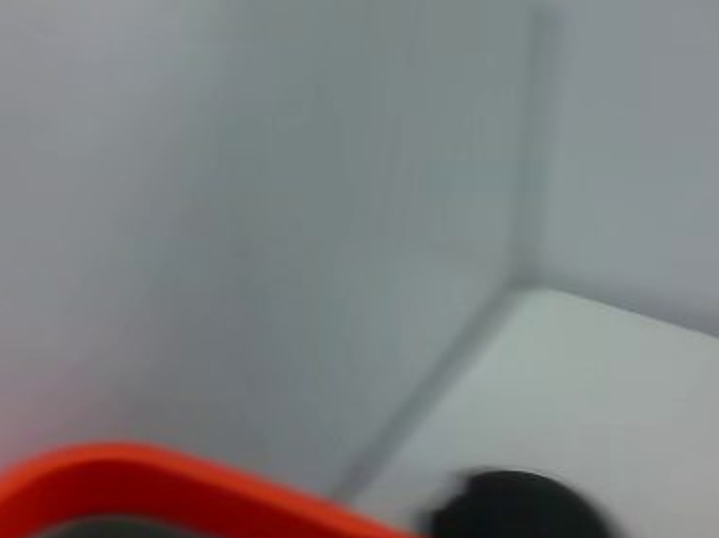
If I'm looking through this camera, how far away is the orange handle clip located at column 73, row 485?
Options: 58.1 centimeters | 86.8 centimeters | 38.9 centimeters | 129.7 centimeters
38.9 centimeters
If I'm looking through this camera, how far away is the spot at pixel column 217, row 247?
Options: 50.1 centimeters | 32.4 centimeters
50.1 centimeters
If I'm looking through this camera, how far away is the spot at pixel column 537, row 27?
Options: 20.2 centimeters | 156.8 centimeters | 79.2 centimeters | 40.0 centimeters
79.2 centimeters
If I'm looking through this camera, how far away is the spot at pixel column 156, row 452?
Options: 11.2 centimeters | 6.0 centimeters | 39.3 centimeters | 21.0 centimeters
39.3 centimeters
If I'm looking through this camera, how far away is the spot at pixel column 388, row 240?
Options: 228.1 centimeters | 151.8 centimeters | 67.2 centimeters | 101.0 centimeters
67.2 centimeters
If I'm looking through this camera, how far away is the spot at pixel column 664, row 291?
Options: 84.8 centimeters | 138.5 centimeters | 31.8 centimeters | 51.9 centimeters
84.8 centimeters
